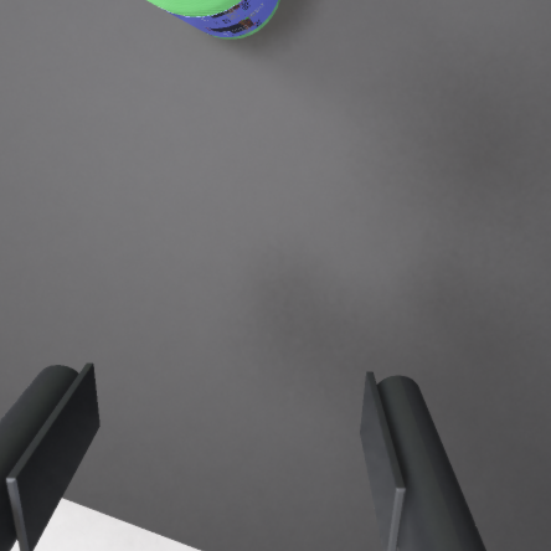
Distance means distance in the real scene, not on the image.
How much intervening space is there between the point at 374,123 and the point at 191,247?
0.149 metres

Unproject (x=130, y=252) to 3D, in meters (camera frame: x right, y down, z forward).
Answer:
(-0.102, -0.016, 0.372)

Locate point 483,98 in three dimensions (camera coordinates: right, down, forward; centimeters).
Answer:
(13.2, -11.2, 32.6)

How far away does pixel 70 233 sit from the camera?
37.0 cm

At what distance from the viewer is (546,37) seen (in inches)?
12.29

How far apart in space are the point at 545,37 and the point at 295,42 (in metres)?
0.152

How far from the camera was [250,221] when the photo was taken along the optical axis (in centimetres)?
36.1

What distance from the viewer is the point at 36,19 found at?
0.324m

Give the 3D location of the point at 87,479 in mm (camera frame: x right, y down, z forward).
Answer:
(-155, 169, 443)

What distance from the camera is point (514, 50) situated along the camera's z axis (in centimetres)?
31.5

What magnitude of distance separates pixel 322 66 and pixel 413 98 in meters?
0.062

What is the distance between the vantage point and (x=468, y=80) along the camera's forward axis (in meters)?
0.323

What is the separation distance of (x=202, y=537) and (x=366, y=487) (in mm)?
150

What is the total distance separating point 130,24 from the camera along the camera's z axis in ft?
1.056

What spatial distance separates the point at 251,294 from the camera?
0.379m

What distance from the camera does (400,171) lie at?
13.55 inches
